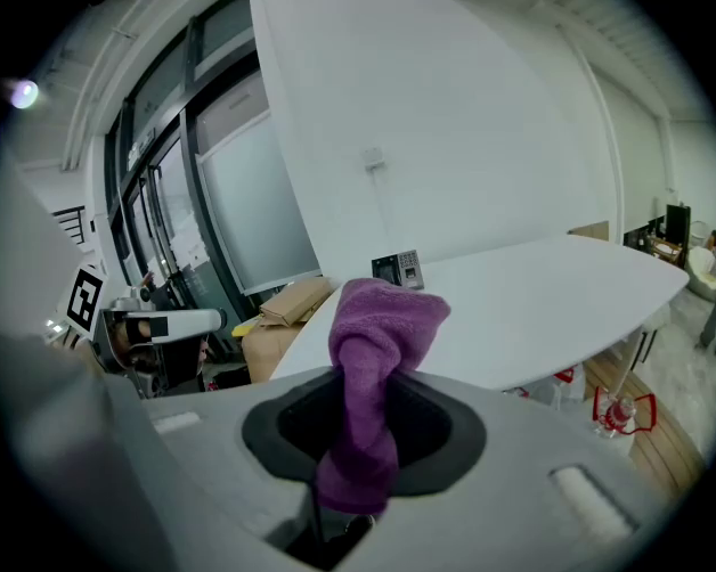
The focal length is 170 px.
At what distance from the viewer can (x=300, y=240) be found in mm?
1170

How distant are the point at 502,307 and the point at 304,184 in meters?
0.84

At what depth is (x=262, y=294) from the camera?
4.758 ft

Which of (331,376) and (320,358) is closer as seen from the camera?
(331,376)

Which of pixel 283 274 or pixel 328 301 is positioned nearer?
pixel 328 301

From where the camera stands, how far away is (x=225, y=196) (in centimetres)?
109.0

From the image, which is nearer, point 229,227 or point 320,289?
point 320,289

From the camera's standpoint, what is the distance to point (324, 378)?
0.279ft

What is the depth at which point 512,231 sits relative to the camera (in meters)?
0.66

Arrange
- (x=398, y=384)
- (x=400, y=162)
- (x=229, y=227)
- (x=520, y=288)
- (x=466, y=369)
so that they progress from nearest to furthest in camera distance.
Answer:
(x=398, y=384) < (x=466, y=369) < (x=520, y=288) < (x=400, y=162) < (x=229, y=227)

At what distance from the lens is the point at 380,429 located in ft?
0.29

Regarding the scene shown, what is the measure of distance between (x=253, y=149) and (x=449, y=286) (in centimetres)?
148.0

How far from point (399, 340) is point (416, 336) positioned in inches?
0.41

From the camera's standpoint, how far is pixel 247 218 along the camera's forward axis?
3.758 feet

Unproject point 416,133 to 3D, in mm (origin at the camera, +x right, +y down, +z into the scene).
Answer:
(248, -652, 571)

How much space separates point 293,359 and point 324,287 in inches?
14.79

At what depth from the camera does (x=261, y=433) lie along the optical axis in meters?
0.04

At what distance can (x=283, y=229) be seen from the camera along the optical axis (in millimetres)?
1149

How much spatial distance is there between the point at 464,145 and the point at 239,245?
1.61 meters

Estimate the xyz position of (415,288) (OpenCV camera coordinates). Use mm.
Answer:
(173, 9, 501)

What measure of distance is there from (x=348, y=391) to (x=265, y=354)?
0.71 m

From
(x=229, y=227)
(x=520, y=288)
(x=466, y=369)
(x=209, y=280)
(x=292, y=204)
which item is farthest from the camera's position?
(x=209, y=280)

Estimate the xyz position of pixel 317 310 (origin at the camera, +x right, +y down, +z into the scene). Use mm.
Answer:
(-148, 90, 621)
